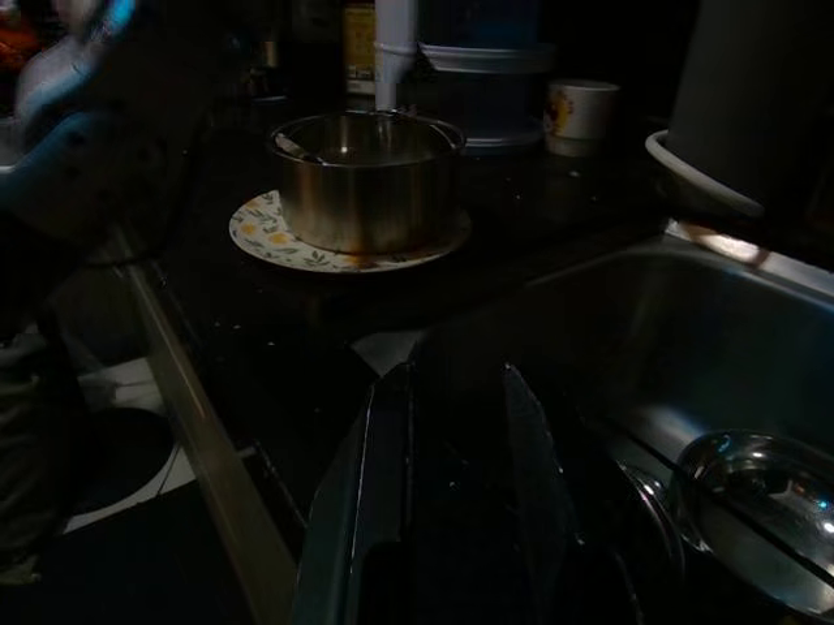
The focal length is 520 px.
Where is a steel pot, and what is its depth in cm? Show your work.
Position in the image: (366, 179)
Endpoints: (278, 183), (455, 183)
Apparent size = 455 − 278 = 177 px
Real size ≈ 13.3 cm
Distance = focal length × real size / apparent size = 520 × 13.3 / 177 = 39.1 cm
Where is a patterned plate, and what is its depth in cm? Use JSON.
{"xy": [274, 237], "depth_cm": 41.8}
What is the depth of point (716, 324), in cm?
49.1
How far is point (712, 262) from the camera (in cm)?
49.2
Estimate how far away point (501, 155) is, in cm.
65.5
